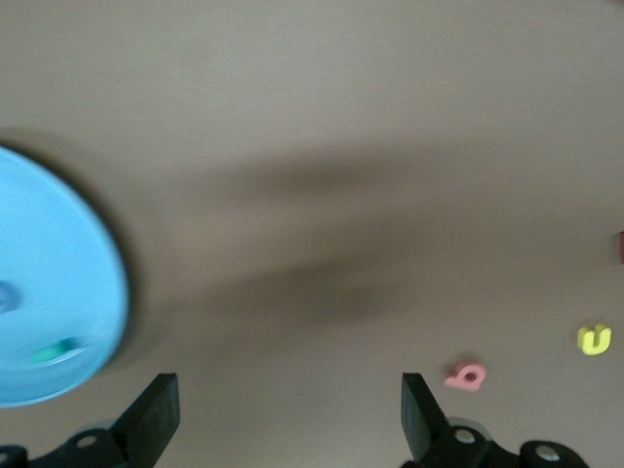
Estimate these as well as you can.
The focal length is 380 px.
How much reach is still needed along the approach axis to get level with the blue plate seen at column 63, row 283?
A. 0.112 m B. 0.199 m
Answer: A.
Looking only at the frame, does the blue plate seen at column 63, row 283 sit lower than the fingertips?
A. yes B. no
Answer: B.
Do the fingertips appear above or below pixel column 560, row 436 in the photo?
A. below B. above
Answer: B.
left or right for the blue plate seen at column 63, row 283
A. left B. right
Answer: A.
